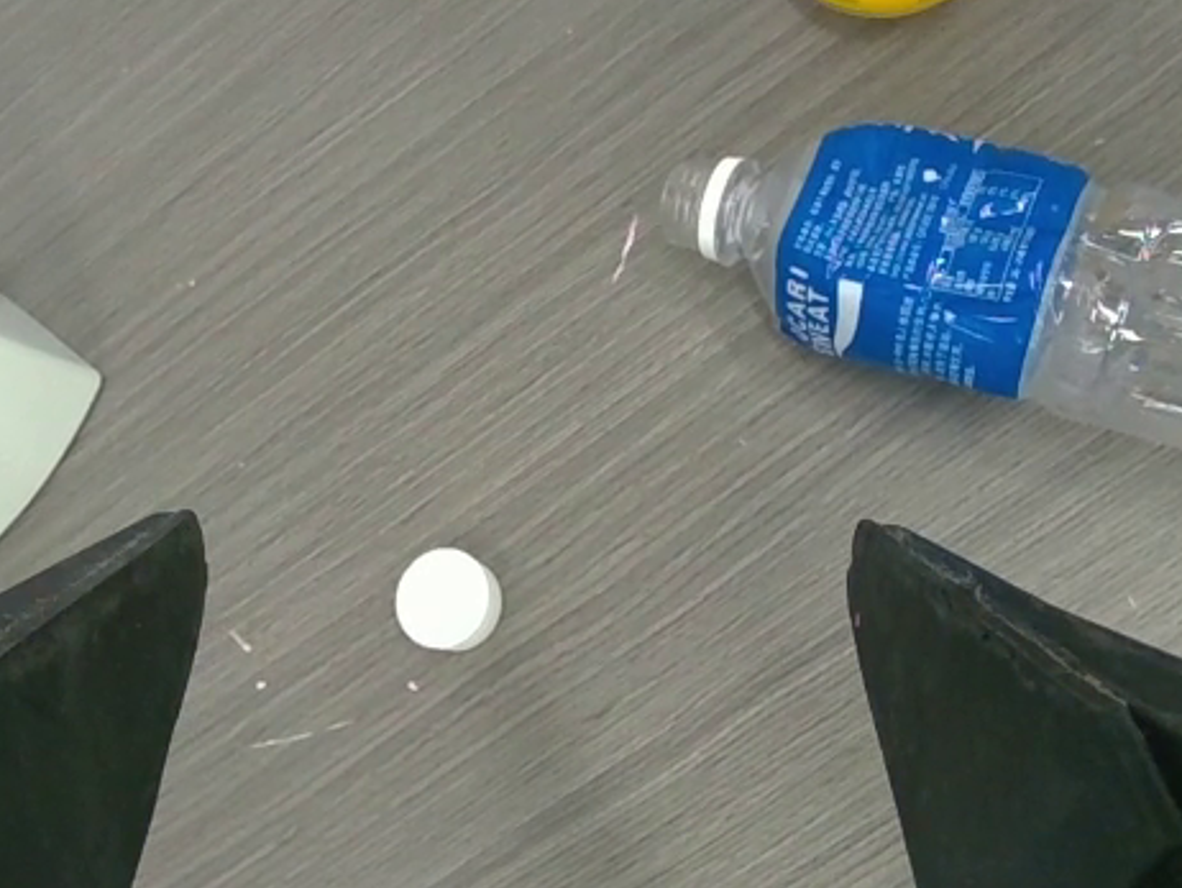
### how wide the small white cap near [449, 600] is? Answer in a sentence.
The small white cap near [449, 600] is approximately 3.3 centimetres in width.

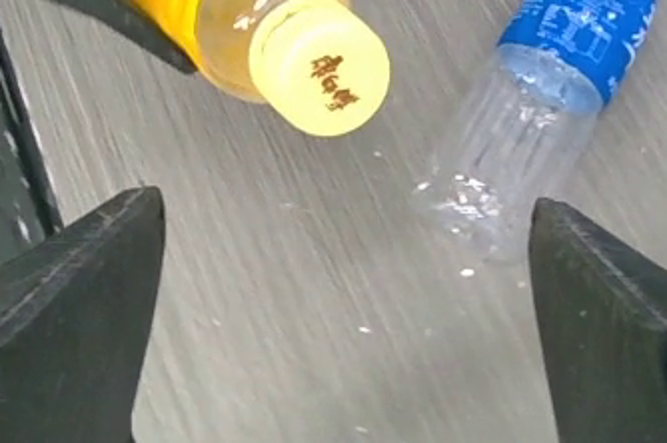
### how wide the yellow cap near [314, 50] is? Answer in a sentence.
The yellow cap near [314, 50] is approximately 3.5 centimetres in width.

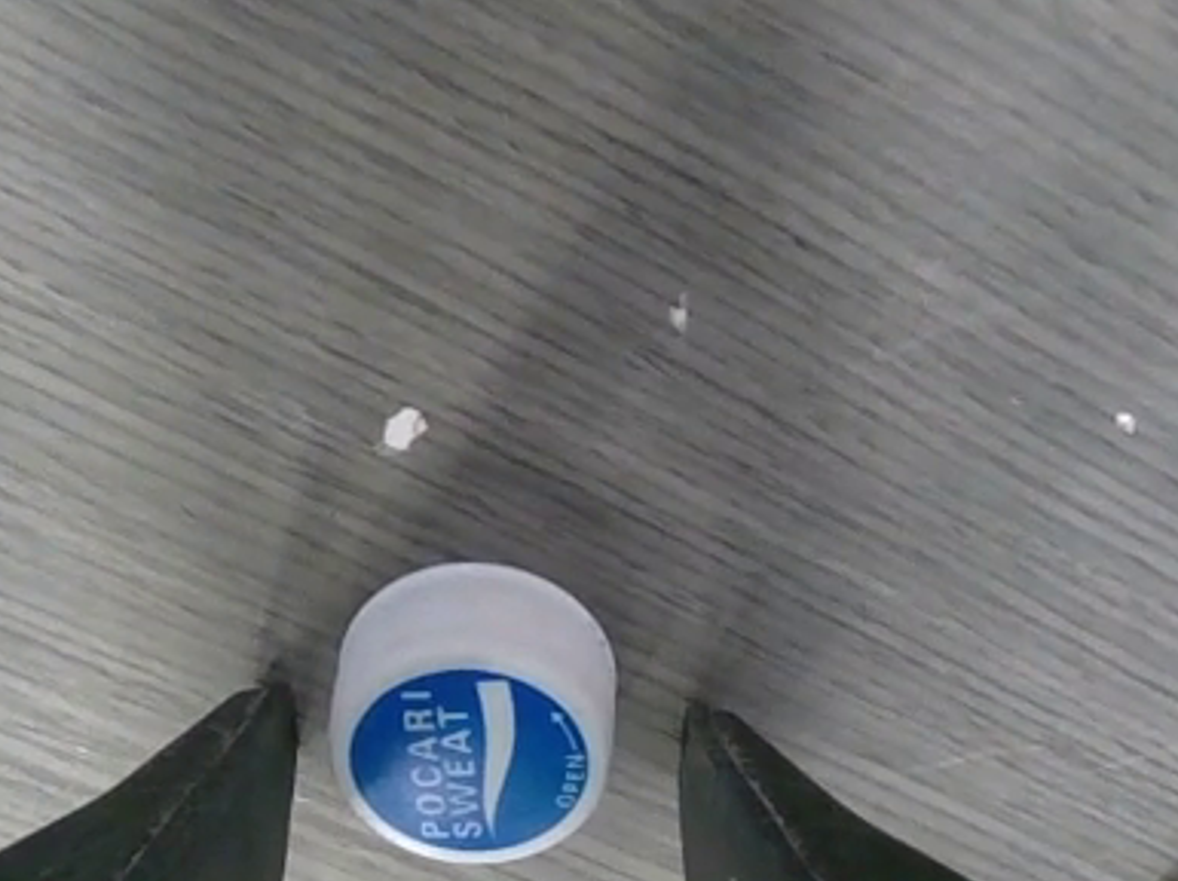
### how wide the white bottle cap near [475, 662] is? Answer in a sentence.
The white bottle cap near [475, 662] is approximately 2.8 centimetres in width.

